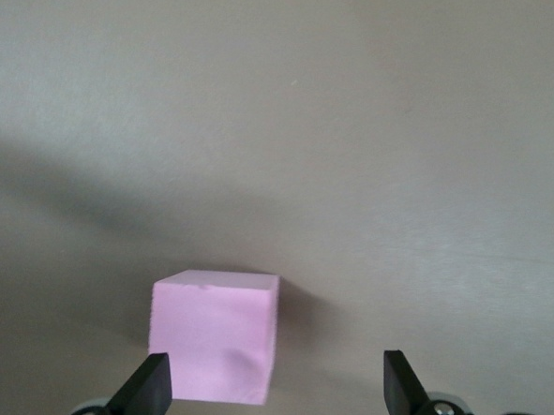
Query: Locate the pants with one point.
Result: No pants in this image
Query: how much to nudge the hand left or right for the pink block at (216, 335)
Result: 3.3 centimetres left
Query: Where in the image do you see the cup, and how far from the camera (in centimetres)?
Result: Not in this picture
